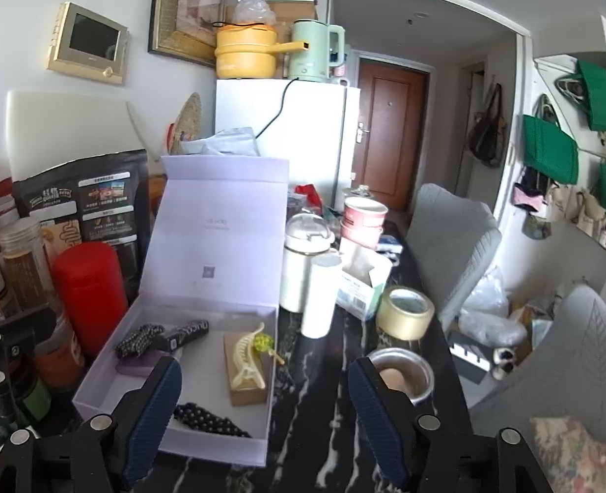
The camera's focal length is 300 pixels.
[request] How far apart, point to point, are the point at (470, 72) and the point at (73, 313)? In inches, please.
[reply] 135.4
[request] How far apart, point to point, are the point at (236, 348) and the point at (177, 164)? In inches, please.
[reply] 13.2
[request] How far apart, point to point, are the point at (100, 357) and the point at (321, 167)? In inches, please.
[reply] 36.0
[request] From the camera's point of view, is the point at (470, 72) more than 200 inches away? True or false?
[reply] False
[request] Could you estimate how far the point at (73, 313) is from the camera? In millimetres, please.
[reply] 308
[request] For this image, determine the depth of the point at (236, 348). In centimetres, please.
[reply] 34.1
